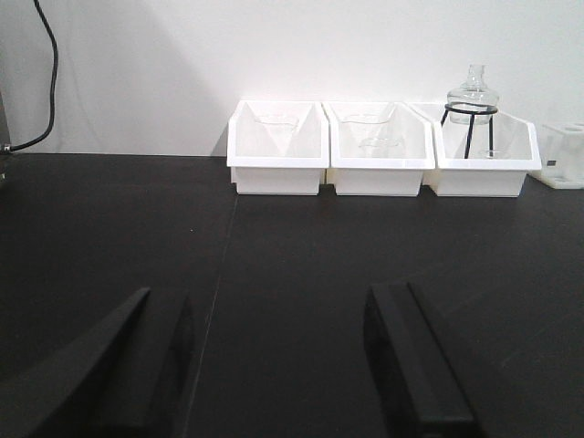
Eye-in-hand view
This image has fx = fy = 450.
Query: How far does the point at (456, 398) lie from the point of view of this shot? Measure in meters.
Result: 0.076 meters
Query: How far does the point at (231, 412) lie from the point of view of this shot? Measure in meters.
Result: 0.321 meters
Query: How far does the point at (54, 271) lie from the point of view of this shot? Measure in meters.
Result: 0.490 meters
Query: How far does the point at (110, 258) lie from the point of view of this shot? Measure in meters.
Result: 0.517 meters
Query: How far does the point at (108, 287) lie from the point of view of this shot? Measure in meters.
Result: 0.463 meters
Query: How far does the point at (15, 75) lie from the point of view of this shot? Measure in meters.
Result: 0.823 meters
